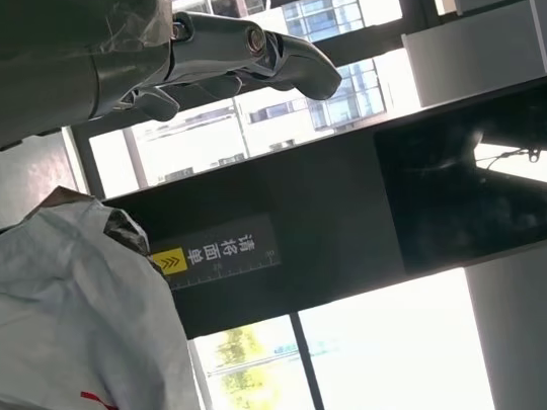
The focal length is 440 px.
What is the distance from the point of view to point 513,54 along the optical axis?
187.3cm

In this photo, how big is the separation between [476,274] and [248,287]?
1.783 m

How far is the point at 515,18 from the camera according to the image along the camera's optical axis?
6.122 ft

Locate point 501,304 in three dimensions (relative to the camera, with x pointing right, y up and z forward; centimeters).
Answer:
(94.4, -41.3, 191.4)

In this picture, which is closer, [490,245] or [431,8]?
[490,245]

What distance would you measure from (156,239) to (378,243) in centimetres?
17.6

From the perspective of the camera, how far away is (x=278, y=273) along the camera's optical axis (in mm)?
353

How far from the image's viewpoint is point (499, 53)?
187.4cm

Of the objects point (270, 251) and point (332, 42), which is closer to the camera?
point (270, 251)

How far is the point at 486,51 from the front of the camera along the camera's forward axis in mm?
1875

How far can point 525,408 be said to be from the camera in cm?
195.5

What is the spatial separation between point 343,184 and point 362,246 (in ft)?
0.168

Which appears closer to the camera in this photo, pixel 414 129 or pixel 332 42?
pixel 414 129

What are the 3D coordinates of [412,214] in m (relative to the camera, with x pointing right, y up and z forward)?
(0.108, -0.007, 0.353)

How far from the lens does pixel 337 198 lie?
0.349 metres

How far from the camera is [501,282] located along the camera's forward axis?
190.5 centimetres

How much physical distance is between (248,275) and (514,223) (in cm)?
21.1

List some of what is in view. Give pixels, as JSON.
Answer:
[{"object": "parcel", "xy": [60, 337]}]
